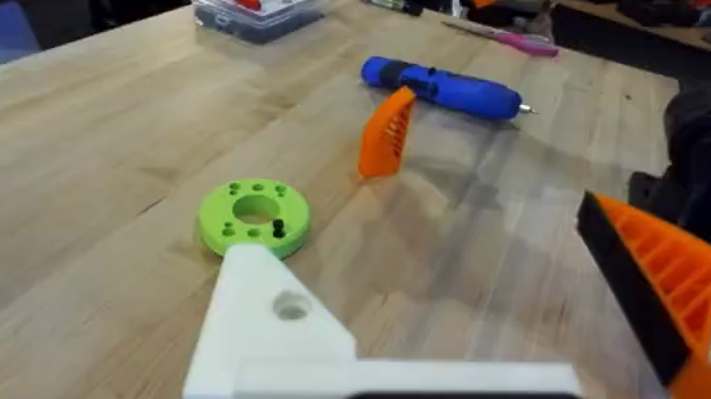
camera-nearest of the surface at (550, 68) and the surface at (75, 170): The surface at (75, 170).
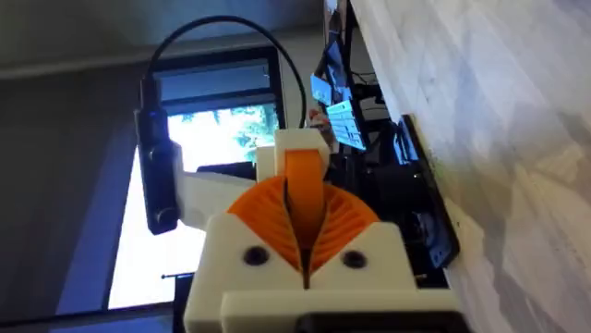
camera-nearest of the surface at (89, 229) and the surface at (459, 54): The surface at (459, 54).
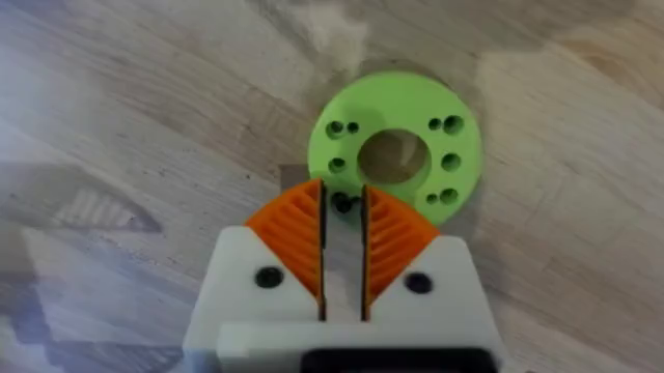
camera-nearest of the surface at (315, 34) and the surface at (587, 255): The surface at (315, 34).
